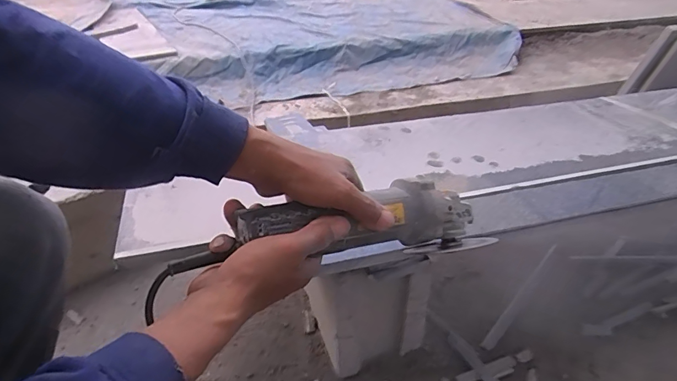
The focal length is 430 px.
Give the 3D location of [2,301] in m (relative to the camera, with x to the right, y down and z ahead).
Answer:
(-0.246, 0.081, 0.312)

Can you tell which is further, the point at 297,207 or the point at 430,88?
the point at 430,88

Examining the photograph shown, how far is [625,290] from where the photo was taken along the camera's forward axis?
80.7cm

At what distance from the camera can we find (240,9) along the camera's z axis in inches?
96.39

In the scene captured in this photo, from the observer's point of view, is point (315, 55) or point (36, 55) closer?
point (36, 55)

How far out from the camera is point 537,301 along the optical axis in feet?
2.52

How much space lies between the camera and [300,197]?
0.40 meters

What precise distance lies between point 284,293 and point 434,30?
2.01 m

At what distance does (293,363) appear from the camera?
66.8 cm

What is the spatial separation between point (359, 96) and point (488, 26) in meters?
0.87

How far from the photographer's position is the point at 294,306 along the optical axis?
0.77 meters

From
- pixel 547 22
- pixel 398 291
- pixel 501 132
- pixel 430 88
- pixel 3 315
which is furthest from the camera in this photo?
pixel 547 22

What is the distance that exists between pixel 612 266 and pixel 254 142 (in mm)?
820

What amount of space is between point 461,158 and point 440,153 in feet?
0.12

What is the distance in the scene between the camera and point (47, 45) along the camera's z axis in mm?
281

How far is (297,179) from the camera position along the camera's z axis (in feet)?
1.28

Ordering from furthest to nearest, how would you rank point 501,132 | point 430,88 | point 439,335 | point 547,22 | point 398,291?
point 547,22 > point 430,88 > point 501,132 > point 439,335 > point 398,291

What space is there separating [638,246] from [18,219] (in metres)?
1.02

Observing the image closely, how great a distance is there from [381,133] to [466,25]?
1509mm

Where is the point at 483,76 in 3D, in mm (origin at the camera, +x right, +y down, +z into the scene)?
(626, -491, 1833)

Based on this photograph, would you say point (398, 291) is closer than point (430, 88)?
Yes

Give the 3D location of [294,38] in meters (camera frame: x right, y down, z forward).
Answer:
(-0.199, -0.689, 1.931)

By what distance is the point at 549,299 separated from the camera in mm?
774
